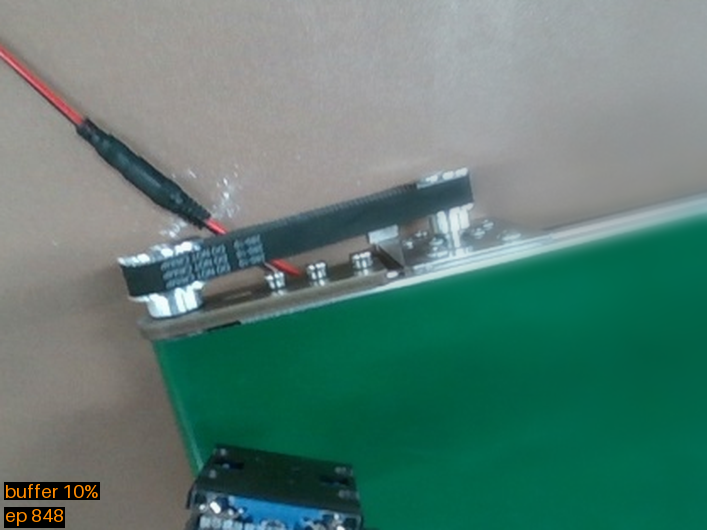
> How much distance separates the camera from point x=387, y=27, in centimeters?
Somewhere near 26.3 cm.
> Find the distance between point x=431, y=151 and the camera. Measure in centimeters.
27.4 cm or so.
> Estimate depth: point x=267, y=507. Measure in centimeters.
12.6 cm.
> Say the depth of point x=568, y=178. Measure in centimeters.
Point x=568, y=178 sits about 28.4 cm away.
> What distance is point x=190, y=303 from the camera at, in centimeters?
Looks like 20.8 cm.
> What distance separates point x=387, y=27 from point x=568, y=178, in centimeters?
It's about 9.7 cm.
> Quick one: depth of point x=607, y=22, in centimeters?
Point x=607, y=22 sits about 27.5 cm away.
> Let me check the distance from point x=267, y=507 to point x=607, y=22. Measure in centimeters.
approx 23.7 cm
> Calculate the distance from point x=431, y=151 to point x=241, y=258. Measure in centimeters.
I get 10.3 cm.
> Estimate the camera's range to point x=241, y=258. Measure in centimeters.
It's 20.9 cm away.
